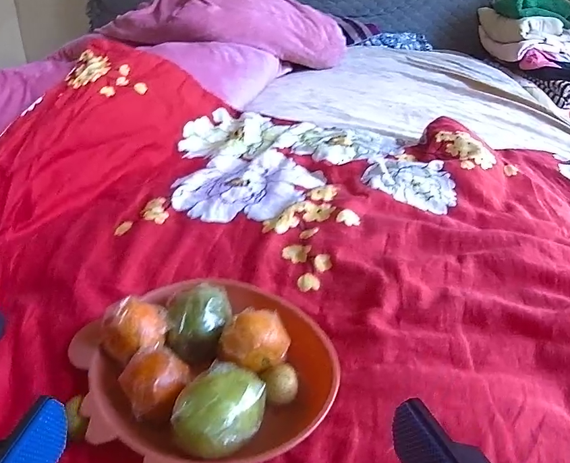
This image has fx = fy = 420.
What depth does the camera see the red quilt at x=504, y=330 at, in centimetres?
=> 24.9 centimeters.
How far does point x=66, y=187 lie from the point of view of this shot, in centimetres?
=> 41.0 centimeters.
Which one is less deep in the scene, point x=470, y=441 or the pink bowl at x=314, y=383?
=> Point x=470, y=441.
Check if point x=266, y=46 is closer to camera than point x=65, y=30.
=> Yes.
Quick check: how far is point x=96, y=131 from the pink bowl at x=314, y=383, in centimetres?
=> 37.7 centimeters.
Which lies at a shorter distance from the camera: point x=338, y=17 or point x=349, y=280?
=> Point x=349, y=280.
Looking at this photo, what's the depth of point x=96, y=131, in centimetres?
=> 43.3 centimeters.
